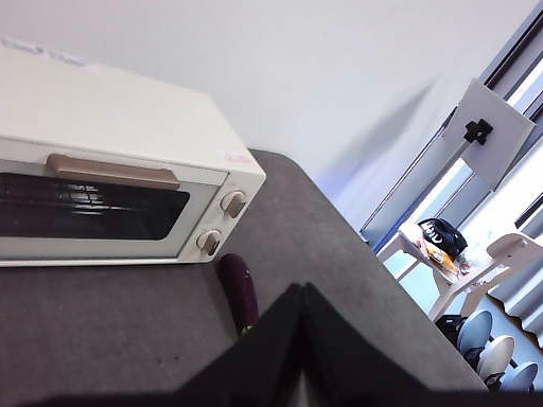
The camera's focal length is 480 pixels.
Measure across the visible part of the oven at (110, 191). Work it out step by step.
Physical span ≈ 25.4 cm
Opposite edges: (110, 67), (110, 264)
Span in pixels = 264 - 67 = 197 px
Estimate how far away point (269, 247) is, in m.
0.903
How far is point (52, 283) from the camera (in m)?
0.580
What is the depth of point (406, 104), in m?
1.490
